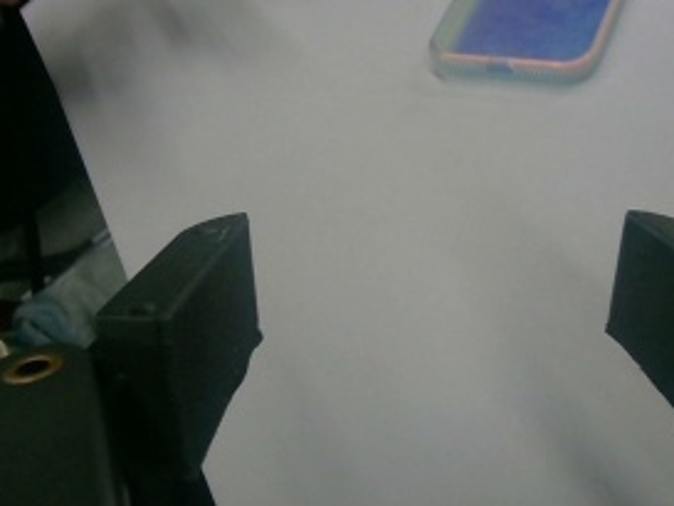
Prompt: Is point x=519, y=33 further away from the camera than point x=329, y=465? (yes/no)
Response: yes

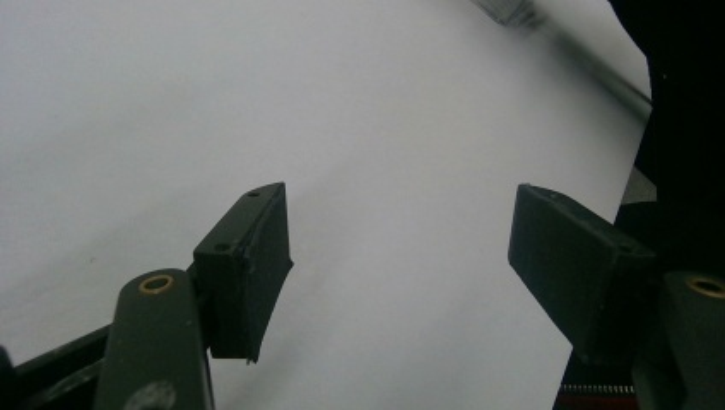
Prompt: Is point x=156, y=287 further away from the camera than point x=442, y=322? (yes/no)
Response: no

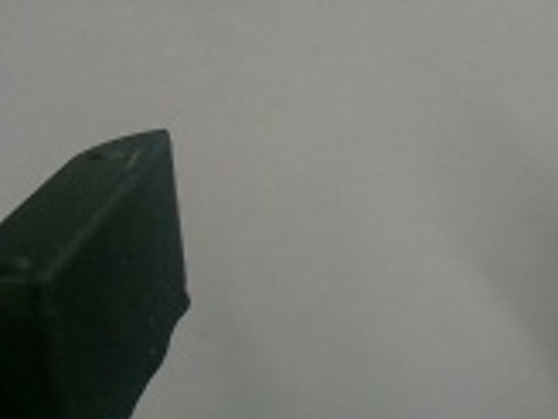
Prompt: Is point x=11, y=66 further away from the camera than point x=440, y=5? (yes/no)
Response: yes

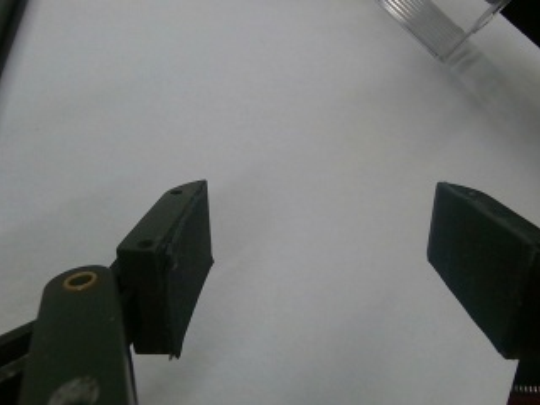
Prompt: Is point x=333, y=331 further away from the camera than point x=421, y=181? (yes/no)
Response: no

